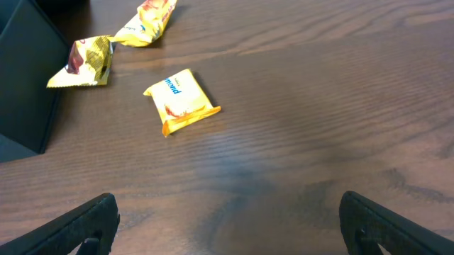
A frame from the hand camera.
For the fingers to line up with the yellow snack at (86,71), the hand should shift six inches left.
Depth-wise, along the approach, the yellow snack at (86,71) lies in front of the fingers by seven inches.
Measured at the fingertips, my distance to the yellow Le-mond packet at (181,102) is six inches.
